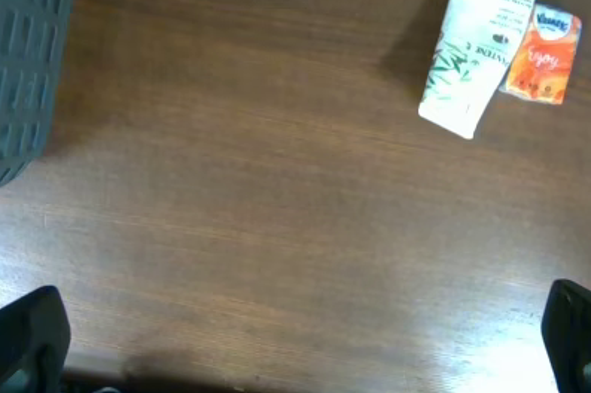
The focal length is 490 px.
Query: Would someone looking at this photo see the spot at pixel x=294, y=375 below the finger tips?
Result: Yes.
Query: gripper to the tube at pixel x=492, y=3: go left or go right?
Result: Going by the photo, right.
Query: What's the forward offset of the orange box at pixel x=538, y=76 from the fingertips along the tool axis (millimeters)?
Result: Around 312 millimeters to go.
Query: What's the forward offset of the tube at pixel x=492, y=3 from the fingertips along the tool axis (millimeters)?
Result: Something like 326 millimeters.
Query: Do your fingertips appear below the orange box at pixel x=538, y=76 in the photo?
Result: Yes.
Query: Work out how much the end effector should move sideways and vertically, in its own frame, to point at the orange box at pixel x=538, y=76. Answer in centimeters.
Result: Move the gripper 18.9 centimeters right and 5.7 centimeters down.
